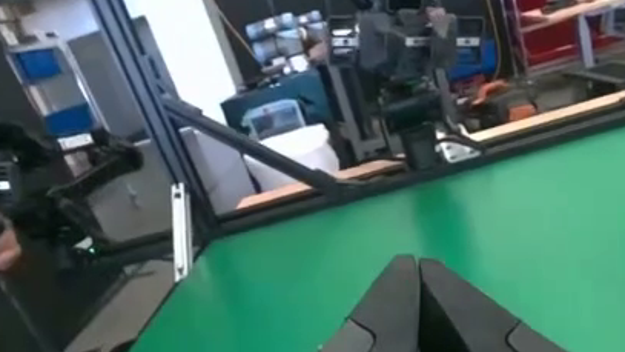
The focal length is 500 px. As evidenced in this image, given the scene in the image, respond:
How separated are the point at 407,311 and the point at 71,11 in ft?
14.858

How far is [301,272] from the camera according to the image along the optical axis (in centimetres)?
59.5

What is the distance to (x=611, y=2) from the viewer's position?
276.5cm

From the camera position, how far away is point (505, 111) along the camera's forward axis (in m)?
2.070

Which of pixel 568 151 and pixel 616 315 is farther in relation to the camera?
pixel 568 151

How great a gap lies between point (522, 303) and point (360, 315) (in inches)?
14.70

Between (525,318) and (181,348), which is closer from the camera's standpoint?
(525,318)

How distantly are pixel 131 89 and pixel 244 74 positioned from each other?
3278mm

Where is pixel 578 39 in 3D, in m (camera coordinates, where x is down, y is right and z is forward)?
(-0.914, 1.769, 3.139)

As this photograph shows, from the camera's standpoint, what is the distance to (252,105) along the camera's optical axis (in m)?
2.920

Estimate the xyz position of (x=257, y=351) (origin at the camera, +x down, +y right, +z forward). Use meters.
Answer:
(0.164, -0.051, 0.471)

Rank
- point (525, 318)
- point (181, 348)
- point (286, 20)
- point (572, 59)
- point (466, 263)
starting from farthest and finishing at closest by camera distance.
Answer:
point (572, 59), point (286, 20), point (181, 348), point (466, 263), point (525, 318)

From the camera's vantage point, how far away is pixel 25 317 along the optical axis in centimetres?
278.8

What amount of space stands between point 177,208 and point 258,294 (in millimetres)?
246

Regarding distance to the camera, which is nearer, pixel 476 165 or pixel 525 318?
pixel 525 318

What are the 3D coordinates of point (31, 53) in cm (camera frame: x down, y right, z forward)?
(-86.0, -195.8, 377.3)

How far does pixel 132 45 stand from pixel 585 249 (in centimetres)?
65.1

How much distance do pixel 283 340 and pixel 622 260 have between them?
315mm

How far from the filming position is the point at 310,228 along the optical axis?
0.722 m

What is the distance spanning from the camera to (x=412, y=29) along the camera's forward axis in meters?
0.562

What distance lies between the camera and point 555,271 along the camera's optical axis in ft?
1.388

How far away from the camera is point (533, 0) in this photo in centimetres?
357.4

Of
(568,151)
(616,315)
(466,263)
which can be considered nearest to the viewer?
(616,315)
